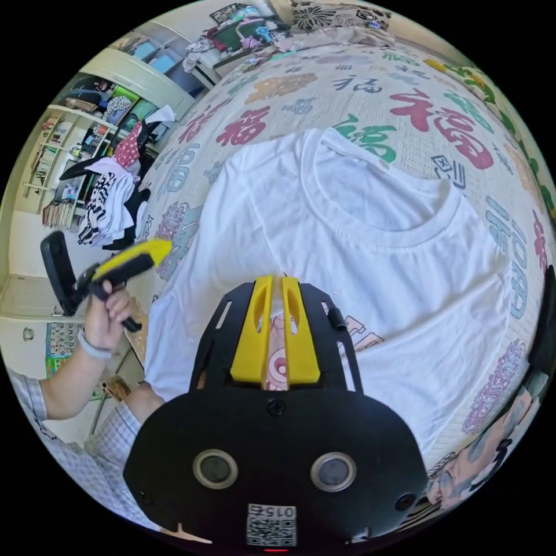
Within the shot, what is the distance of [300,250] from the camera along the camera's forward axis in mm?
158

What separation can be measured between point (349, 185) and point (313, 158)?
59mm

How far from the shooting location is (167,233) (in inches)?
10.65

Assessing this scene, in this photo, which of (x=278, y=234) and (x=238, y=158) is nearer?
(x=278, y=234)

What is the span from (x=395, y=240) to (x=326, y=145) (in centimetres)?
13.9

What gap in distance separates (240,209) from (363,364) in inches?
8.77

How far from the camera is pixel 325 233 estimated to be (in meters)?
0.149

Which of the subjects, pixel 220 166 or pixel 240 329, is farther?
pixel 220 166

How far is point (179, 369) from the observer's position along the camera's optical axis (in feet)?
0.775

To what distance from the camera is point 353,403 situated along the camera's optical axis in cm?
4.3

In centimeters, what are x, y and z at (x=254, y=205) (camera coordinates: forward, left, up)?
(18.6, 2.7, 9.2)

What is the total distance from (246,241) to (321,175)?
11.4 cm

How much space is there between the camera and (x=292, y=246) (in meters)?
0.162

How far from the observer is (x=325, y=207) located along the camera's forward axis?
14.9 centimetres

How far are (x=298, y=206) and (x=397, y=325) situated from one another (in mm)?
151

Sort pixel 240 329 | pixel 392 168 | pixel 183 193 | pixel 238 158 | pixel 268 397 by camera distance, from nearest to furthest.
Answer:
pixel 268 397
pixel 240 329
pixel 392 168
pixel 238 158
pixel 183 193

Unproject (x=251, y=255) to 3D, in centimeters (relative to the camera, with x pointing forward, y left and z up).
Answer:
(18.2, 2.8, 2.9)

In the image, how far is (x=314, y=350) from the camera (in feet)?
0.222

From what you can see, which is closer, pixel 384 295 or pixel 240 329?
pixel 240 329

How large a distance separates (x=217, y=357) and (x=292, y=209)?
0.509ft

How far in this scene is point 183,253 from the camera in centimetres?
24.0

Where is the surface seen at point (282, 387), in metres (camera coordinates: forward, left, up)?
(0.157, -0.006, -0.115)

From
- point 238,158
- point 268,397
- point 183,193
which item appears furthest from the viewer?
point 183,193
